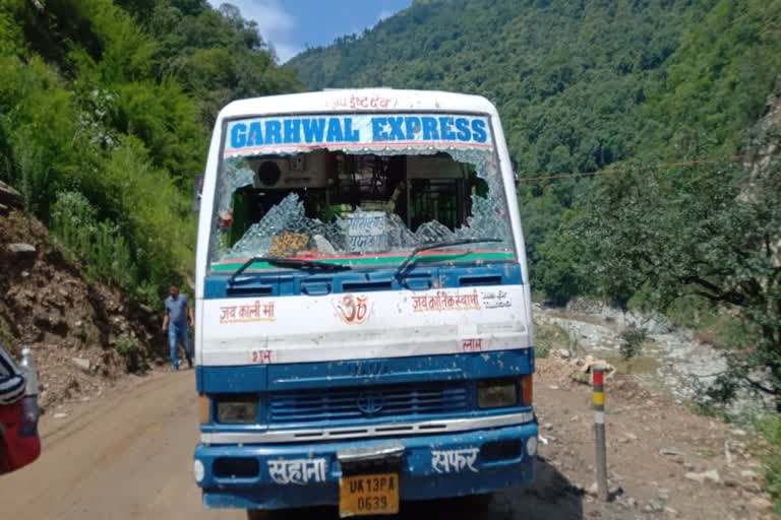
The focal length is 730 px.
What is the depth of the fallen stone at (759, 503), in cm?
529.3
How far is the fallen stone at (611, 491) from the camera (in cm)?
532.4
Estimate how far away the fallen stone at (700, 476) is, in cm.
581.2
